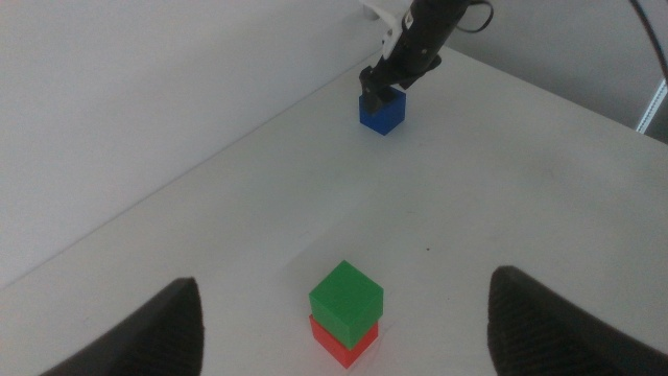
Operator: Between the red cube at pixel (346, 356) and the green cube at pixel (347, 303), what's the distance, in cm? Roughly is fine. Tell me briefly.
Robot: About 8 cm, straight-line.
